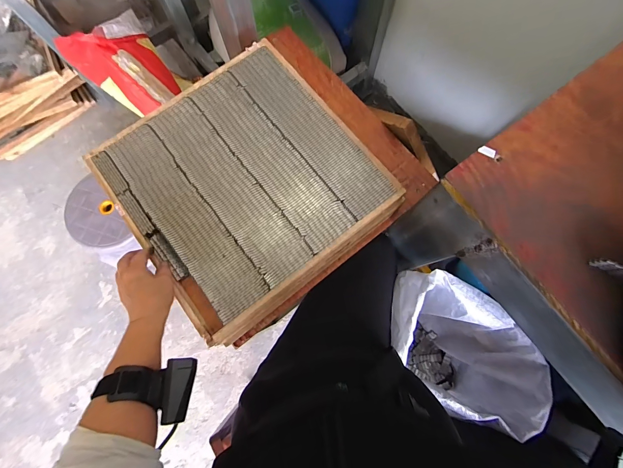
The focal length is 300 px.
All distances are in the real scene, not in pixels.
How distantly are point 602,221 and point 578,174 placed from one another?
0.202ft

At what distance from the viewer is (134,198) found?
0.508m

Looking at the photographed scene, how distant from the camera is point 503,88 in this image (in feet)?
2.439

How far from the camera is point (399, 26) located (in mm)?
942

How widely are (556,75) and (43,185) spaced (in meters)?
1.620

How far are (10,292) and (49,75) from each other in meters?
0.788

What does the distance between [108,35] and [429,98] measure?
99.0 centimetres

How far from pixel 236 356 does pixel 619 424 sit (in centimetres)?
93.7

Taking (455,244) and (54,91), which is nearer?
(455,244)

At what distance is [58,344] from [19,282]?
0.290 meters

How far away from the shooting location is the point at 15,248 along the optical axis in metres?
1.124

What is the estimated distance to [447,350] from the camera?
0.831m

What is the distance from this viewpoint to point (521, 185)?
0.351 metres

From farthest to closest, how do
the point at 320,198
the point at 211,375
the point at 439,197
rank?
the point at 211,375
the point at 320,198
the point at 439,197

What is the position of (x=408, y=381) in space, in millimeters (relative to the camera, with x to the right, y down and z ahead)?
(137, 207, 420)

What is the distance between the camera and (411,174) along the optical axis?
1.966ft

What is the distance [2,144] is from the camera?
1144mm

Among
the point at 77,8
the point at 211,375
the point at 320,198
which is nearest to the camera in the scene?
the point at 320,198

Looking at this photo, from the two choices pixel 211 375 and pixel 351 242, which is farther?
pixel 211 375

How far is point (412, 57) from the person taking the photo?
0.988m

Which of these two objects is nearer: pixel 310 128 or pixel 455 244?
pixel 455 244

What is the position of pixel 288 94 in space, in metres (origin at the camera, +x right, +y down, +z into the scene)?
(-0.041, -0.256, 0.546)

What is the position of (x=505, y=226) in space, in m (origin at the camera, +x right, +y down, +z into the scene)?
(0.222, -0.009, 0.341)
